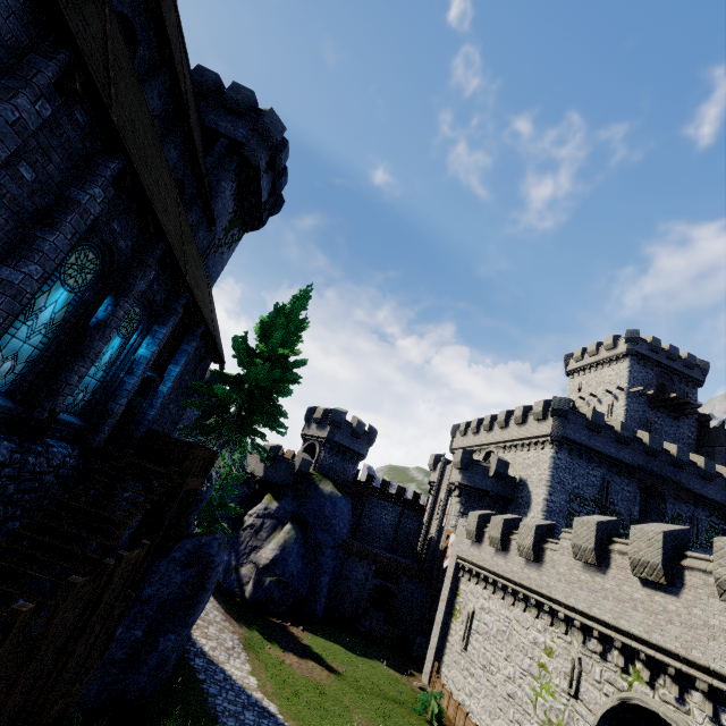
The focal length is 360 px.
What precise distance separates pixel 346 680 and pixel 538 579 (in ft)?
41.2

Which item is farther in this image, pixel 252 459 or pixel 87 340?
pixel 252 459

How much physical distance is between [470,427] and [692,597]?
3536 centimetres

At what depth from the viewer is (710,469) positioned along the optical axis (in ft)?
109

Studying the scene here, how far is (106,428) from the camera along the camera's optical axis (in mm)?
11273

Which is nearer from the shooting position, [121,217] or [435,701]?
[121,217]

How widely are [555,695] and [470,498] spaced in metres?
18.9

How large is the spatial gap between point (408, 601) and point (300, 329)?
27.4m

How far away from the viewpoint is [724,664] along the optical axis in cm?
1084

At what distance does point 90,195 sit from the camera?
7.08 meters

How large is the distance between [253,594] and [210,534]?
16.2 m

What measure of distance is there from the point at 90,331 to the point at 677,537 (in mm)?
20433

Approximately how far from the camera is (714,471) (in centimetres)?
3316

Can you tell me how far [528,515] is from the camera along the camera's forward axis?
31.1 metres

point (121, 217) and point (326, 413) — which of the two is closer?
point (121, 217)

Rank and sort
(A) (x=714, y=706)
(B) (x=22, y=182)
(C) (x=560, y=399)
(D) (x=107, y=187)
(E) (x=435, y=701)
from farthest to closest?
(C) (x=560, y=399), (E) (x=435, y=701), (A) (x=714, y=706), (D) (x=107, y=187), (B) (x=22, y=182)

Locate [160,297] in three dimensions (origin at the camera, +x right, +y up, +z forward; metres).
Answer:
(-6.76, 2.18, 12.12)

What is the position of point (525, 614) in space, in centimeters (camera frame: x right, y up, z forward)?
(864, -1334, 1927)

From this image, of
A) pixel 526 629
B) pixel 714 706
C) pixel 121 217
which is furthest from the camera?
pixel 526 629

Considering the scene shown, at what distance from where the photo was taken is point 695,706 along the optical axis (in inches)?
451

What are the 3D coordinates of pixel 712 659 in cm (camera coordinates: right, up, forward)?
(1072, -908, 1112)

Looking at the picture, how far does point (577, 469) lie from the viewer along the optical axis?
31203 millimetres

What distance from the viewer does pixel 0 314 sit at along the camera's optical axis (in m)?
6.25
